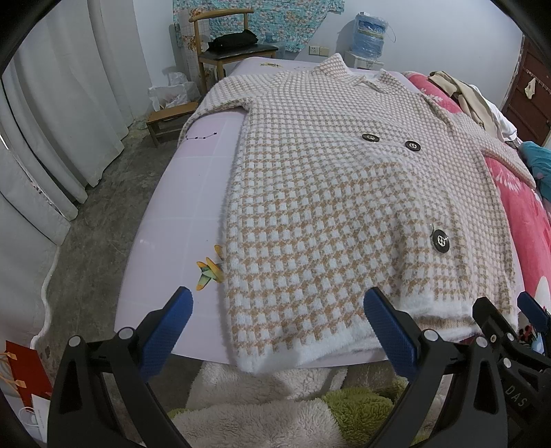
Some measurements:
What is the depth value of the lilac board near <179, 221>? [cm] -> Approx. 22.0 cm
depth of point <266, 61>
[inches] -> Approx. 19.9 in
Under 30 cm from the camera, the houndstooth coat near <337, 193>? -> Yes
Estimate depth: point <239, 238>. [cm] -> Approx. 20.0 cm
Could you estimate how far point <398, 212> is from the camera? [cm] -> Approx. 17.7 cm
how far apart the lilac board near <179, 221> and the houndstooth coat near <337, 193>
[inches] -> Approx. 6.8 in
